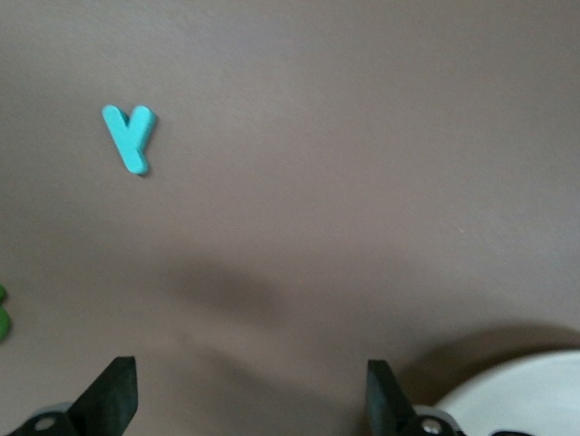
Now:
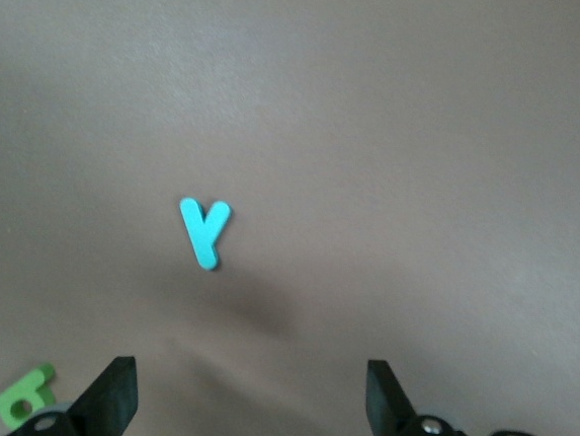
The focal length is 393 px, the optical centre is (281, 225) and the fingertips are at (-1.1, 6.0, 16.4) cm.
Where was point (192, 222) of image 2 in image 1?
[116, 128]
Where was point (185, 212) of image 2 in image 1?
[108, 119]
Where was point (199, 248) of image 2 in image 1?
[125, 153]
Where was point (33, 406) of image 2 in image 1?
out of view
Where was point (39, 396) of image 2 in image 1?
out of view
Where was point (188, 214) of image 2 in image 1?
[111, 121]
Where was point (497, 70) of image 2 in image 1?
out of view
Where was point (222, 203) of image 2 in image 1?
[143, 107]
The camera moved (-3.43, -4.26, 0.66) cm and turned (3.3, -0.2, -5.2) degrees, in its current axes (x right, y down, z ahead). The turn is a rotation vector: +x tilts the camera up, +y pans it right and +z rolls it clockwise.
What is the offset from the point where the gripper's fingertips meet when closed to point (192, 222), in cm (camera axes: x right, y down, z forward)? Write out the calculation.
Match in image 1: (116, 128)
Lens distortion: small
Without the rotation = (116, 128) rotated by (-3.3, 0.2, 5.2) degrees = (128, 138)
Parallax in y = 138 - 222 = -84 px
Pixels from centre = 138 - 225 = -87 px
Depth = (focal length × move down - pixels from centre × move ahead) / parallax = (393 × (-4.26) - (-87) × 0.66) / (-84) = (-1674.18 - (-57.42)) / (-84) = -1616.76 / (-84) = 19.2 cm
Right of the camera = (x - centre x) × depth / focal length = (192 - 281) × 19.2 / 393 = -4.3 cm
Down from the camera = (y - centre y) × depth / focal length = (222 - 225) × 19.2 / 393 = -0.1 cm
From the fingertips = (right, down, depth) - fingertips = (-4.3, -0.1, 19.2) - (-1.1, 6.0, 16.4) = (-3.2, -6.1, 2.8) cm
Would the fingertips close on that exact spot? no
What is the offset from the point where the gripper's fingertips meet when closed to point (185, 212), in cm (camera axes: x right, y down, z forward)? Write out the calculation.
Match in image 1: (108, 119)
Lens distortion: small
Without the rotation = (108, 119) rotated by (-3.3, 0.2, 5.2) degrees = (121, 128)
Parallax in y = 128 - 212 = -84 px
Pixels from centre = 128 - 225 = -97 px
Depth = (focal length × move down - pixels from centre × move ahead) / parallax = (393 × (-4.26) - (-97) × 0.66) / (-84) = (-1674.18 - (-64.02)) / (-84) = -1610.16 / (-84) = 19.2 cm
Right of the camera = (x - centre x) × depth / focal length = (185 - 281) × 19.2 / 393 = -4.7 cm
Down from the camera = (y - centre y) × depth / focal length = (212 - 225) × 19.2 / 393 = -0.6 cm
From the fingertips = (right, down, depth) - fingertips = (-4.7, -0.6, 19.2) - (-1.1, 6.0, 16.4) = (-3.6, -6.6, 2.8) cm
Would the fingertips close on that exact spot? no
